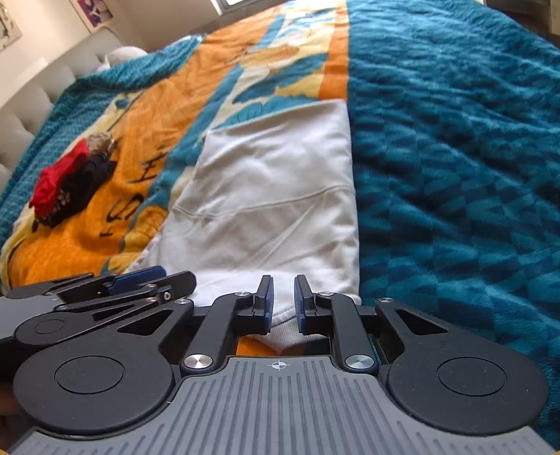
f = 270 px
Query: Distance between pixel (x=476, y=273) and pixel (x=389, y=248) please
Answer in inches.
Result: The Euclidean distance from pixel (x=476, y=273) to pixel (x=389, y=248) measures 2.6 inches.
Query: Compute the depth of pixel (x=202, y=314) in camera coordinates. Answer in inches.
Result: The range from the camera to pixel (x=202, y=314) is 3.3 inches.
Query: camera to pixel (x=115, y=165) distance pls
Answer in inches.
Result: Pixel (x=115, y=165) appears at a camera distance of 21.0 inches.
